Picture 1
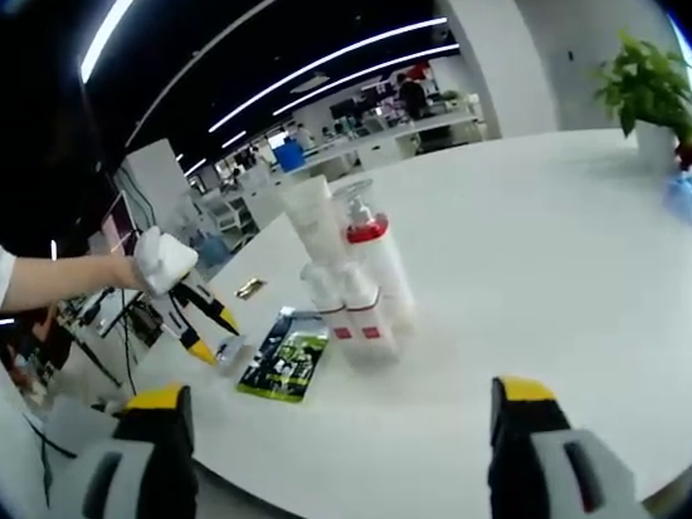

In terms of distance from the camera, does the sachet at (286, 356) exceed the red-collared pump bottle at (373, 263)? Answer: Yes.
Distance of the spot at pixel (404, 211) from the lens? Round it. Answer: 23 inches.
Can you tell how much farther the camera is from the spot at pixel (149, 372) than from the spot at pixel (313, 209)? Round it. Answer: 6 inches.
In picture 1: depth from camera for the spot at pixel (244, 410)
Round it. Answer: 10 inches.
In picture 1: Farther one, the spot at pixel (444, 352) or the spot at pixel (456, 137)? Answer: The spot at pixel (456, 137).
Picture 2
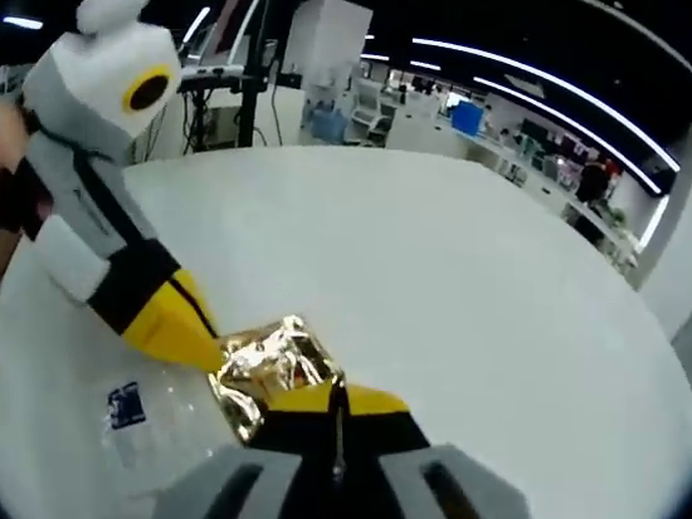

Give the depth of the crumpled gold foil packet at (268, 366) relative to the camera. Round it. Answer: 5 inches.
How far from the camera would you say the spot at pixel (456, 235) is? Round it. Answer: 11 inches.
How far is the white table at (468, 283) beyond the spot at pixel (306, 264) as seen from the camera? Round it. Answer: 1 inch.
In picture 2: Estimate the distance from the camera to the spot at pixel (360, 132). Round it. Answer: 120 inches.
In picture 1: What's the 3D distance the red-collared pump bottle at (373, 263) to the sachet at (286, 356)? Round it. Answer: 7 inches.
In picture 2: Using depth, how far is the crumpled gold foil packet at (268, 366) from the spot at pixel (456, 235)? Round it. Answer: 10 inches.
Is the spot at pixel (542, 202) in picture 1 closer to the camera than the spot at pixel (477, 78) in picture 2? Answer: Yes.
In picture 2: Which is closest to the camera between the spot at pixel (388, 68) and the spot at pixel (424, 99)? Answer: The spot at pixel (424, 99).
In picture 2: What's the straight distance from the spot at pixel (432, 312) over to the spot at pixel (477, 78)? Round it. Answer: 230 inches.
